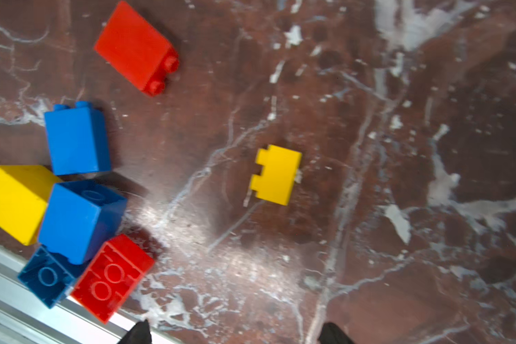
Input: If a detector's box for the red lego at (130,44) landed squarely on the small yellow plastic brick at (14,196), is the box displaced to the left or right of where it belongs?
Output: left
Input: Would pushing the red lego at (130,44) to the left, as seen from the camera, move it toward the small yellow plastic brick at (14,196)?
Output: yes
Input: After applying np.flipud to the image, which would appear higher, the blue lego at (75,131) or the small yellow plastic brick at (14,196)?
Output: the small yellow plastic brick
Input: Cropping away the upper part of the picture bit by bit, which of the red lego at (130,44) or the blue lego at (75,131) is the last to remain?
Output: the blue lego
Input: Taking x to grow rightward, would the offset dx = x_object - x_centre for the blue lego at (75,131) be positive or negative?
Output: negative
Input: To tow the blue lego at (75,131) closer to the centre of the photo, which side of it should the rope be tied to, right or left?
Output: right
